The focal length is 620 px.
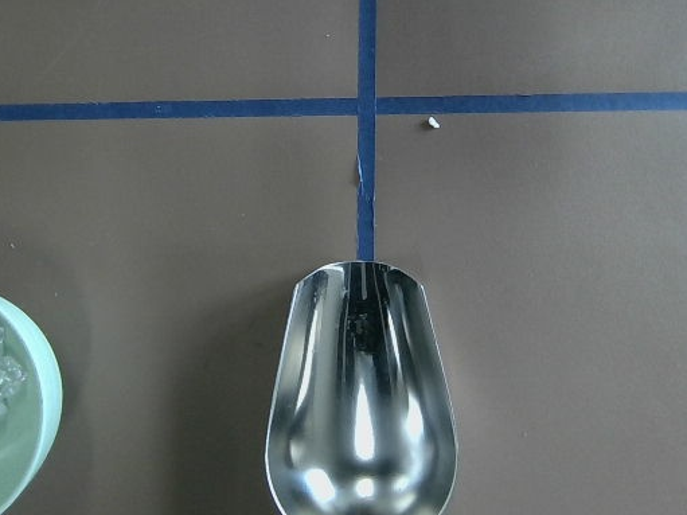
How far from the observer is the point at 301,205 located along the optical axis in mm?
360

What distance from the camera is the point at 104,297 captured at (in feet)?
1.213

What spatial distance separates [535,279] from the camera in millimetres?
351

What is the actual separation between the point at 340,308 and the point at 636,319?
0.538 ft

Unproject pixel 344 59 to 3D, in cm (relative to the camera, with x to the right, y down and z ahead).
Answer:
(0.1, -11.5, 35.6)

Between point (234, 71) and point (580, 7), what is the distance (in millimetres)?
200

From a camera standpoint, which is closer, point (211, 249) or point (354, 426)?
point (354, 426)

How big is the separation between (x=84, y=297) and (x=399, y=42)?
0.785 feet

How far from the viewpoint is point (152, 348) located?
368mm

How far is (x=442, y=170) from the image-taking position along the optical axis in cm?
35.4

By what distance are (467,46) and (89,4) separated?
22.6 centimetres

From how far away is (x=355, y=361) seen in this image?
1.109 ft

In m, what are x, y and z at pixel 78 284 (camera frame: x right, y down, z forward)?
(-0.158, 0.016, 0.371)

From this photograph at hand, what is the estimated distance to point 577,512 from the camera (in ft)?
1.153

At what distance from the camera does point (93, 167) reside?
369mm

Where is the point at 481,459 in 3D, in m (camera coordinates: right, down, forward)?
(0.078, 0.113, 0.355)

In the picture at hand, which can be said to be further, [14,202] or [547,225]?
[14,202]

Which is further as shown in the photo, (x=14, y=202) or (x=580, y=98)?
(x=14, y=202)

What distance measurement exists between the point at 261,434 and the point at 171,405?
5.6cm

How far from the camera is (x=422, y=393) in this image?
1.093ft

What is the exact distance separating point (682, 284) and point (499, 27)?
17.6 cm
